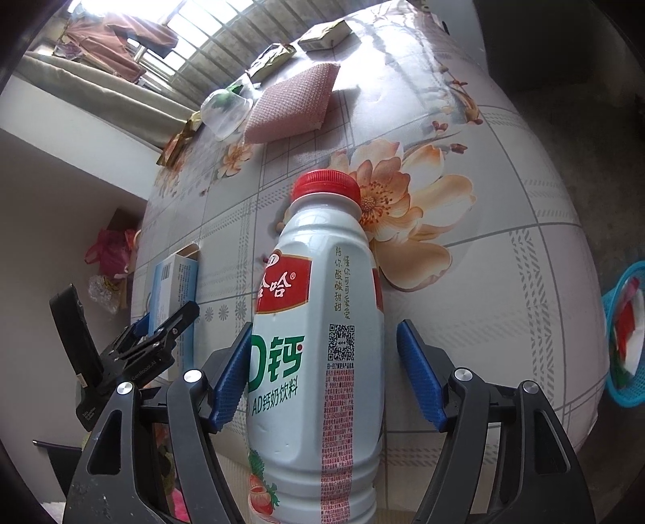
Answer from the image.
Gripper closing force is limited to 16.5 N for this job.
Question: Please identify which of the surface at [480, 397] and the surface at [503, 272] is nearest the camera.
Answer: Looks like the surface at [480, 397].

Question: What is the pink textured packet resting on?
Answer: The pink textured packet is resting on the table.

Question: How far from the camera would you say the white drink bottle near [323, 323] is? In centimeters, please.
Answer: That's 8.5 centimetres.

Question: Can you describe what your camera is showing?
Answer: A black gripper with blue pads is positioned around a white bottle with a red cap on a table with a flowered cover, with a pink packet and some boxes further back.

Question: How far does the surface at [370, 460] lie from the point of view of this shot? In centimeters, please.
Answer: The camera is 7.3 centimetres from the surface at [370, 460].

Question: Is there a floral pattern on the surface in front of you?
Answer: Yes, the tablecloth has large flowers printed on it.

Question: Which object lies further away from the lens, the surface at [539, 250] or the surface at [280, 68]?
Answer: It's the surface at [280, 68].

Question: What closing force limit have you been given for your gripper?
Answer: 16.5 N

